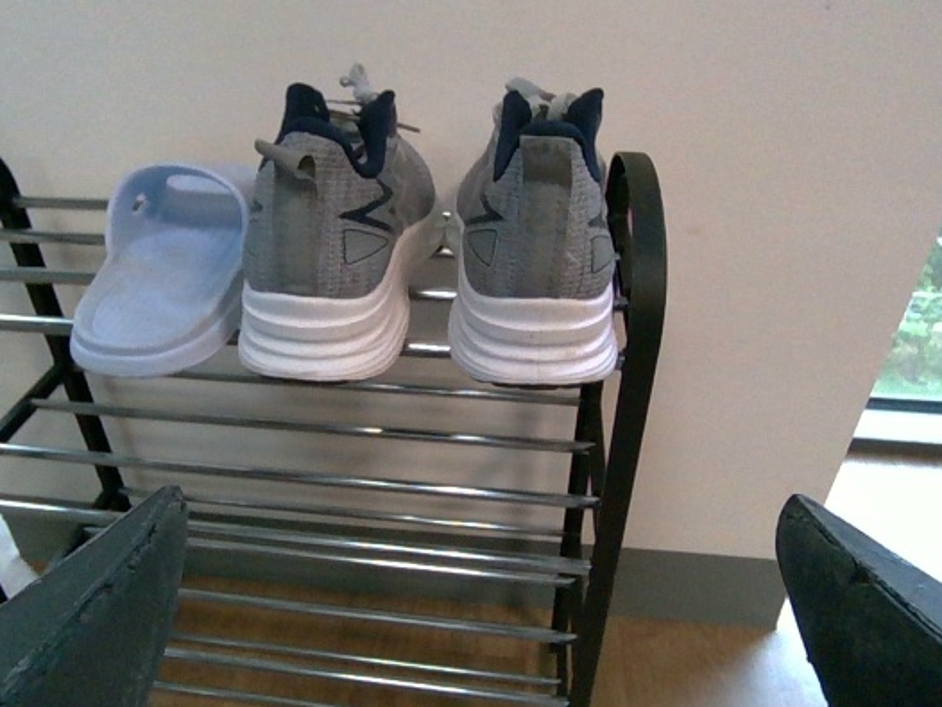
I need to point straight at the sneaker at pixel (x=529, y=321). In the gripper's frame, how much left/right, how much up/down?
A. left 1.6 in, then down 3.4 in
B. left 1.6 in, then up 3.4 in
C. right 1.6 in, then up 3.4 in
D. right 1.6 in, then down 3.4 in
D

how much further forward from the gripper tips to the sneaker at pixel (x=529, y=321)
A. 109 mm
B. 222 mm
B

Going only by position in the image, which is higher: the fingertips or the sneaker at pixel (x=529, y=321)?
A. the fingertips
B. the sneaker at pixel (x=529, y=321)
B

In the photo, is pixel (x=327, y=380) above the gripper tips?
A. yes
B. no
A

